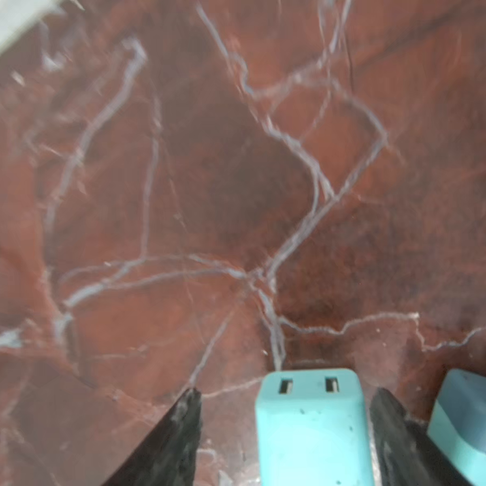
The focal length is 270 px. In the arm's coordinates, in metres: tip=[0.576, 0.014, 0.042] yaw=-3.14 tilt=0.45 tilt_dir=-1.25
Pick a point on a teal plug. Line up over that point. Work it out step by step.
Teal plug: at (310, 406)
Going straight down, the gripper lands at: (279, 401)
Offset right in the image ≈ 0.011 m
Offset up in the image ≈ 0.001 m
Image right, in the arm's axes = (cos(yaw), sin(yaw)) = (cos(-3.14), sin(-3.14)) = (-1.000, -0.002)
Image up, in the arm's axes = (-sin(yaw), cos(yaw)) = (0.002, -1.000)
Move = offset right × image right + offset up × image up = 0.011 × (-1.000, -0.002) + 0.001 × (0.002, -1.000) = (-0.011, -0.001) m
Target = tip + move = (0.576, 0.014) + (-0.011, -0.001) = (0.565, 0.013) m
Distance to move = √((-0.011)² + (-0.001)²) = 0.011 m
Already lined up (within 0.02 m)? 0.011 < 0.02, so yes
